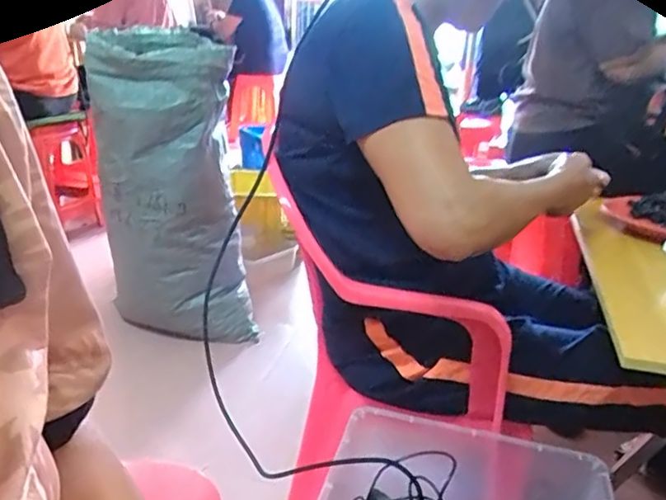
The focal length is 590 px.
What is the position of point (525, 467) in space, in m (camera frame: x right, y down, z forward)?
(0.239, 0.270, 0.729)

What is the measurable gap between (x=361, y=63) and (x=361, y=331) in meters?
0.356

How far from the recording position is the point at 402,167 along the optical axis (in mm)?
661

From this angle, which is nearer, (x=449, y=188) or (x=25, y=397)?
(x=25, y=397)

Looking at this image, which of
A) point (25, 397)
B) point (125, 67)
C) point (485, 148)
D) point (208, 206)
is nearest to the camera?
point (25, 397)

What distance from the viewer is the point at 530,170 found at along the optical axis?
95.5 centimetres

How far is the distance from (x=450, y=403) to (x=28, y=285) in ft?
2.140

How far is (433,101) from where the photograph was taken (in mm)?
642

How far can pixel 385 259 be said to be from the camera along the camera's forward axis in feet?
2.433

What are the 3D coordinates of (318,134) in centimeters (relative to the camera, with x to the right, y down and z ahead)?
(-2.0, -15.6, 79.6)

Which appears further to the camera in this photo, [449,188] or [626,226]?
[626,226]

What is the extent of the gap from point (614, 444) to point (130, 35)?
1.545 meters

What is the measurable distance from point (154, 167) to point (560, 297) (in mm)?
927

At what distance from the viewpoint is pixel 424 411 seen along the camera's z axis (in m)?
0.800

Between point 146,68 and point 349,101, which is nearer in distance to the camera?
point 349,101

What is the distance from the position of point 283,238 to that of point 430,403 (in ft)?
4.721

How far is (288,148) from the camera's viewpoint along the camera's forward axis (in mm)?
852

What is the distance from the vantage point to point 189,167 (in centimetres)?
139.3

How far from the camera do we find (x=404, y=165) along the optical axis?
660 millimetres

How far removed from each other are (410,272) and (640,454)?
2.720ft

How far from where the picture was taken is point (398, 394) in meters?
0.810

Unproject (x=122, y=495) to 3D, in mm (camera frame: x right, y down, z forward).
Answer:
(-106, 123, 296)

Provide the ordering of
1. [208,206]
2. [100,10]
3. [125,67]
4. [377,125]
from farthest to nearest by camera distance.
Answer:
[100,10]
[208,206]
[125,67]
[377,125]
